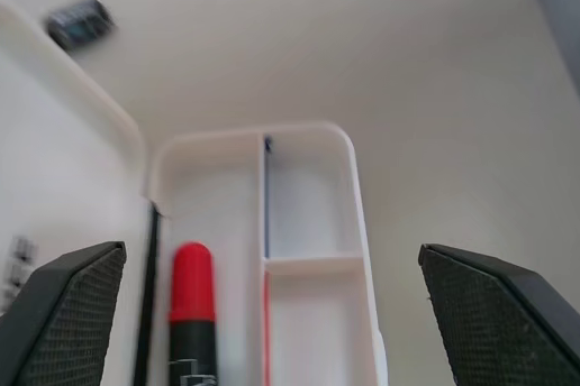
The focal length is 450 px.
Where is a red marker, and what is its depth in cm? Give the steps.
Location: (190, 345)
Edges: (169, 366), (216, 366)
Apparent size = 216 − 169 = 47 px
True size ≈ 1.6 cm
Depth = focal length × true size / apparent size = 450 × 1.6 / 47 = 15.3 cm
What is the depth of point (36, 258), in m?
0.136
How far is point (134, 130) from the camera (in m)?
0.200
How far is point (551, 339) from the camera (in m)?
0.061
